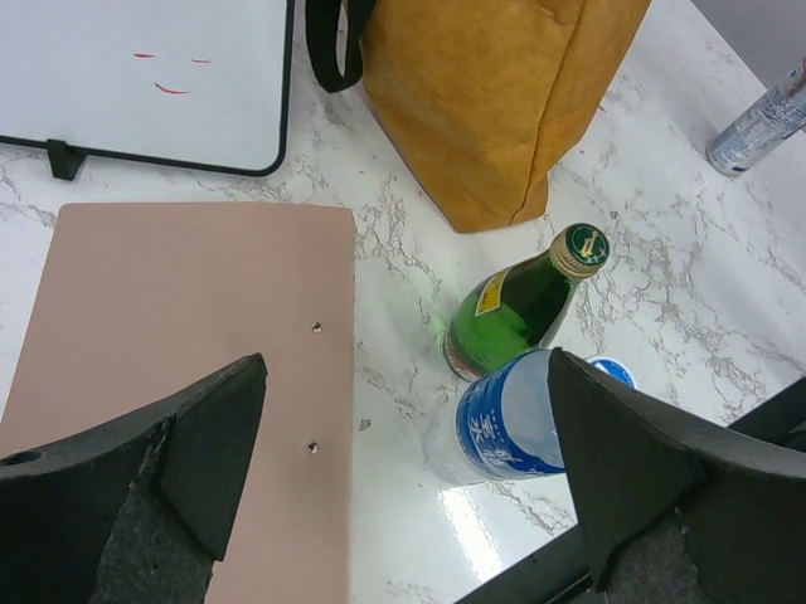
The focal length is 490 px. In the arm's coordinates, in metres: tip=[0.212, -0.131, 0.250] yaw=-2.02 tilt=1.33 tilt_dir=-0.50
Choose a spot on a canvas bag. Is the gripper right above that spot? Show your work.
Canvas bag: at (485, 88)
Where the gripper would land: (347, 462)
Offset right in the picture: about 0.074 m
Offset up in the picture: about 0.238 m
Picture right, in the arm's axes = (cos(yaw), sin(yaw)) = (cos(-2.02), sin(-2.02)) = (-0.434, -0.901)
Picture up, in the arm's axes = (-sin(yaw), cos(yaw)) = (0.901, -0.434)
Move = offset right * picture right + offset up * picture up = 0.074 * (-0.434, -0.901) + 0.238 * (0.901, -0.434) = (0.182, -0.170) m
Goal = tip + move = (0.212, -0.131) + (0.182, -0.170) = (0.394, -0.301) m
Length of the move = sqrt(0.182^2 + (-0.170)^2) = 0.249 m
Lined up (within 0.02 m)? 0.249 >= 0.02, so no
